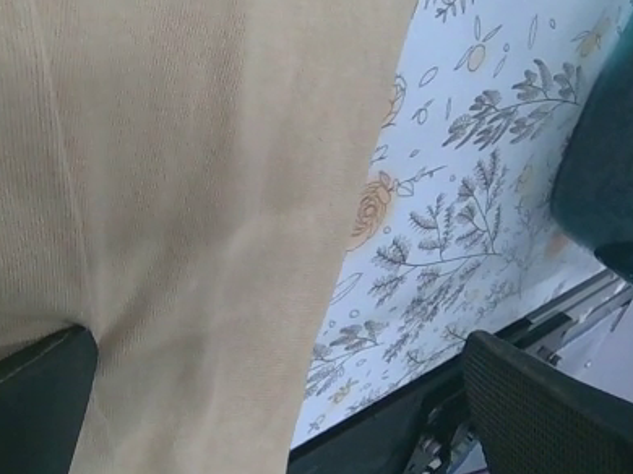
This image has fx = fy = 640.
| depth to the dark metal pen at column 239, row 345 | Not in the image |
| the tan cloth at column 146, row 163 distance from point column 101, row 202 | 1.3 centimeters |
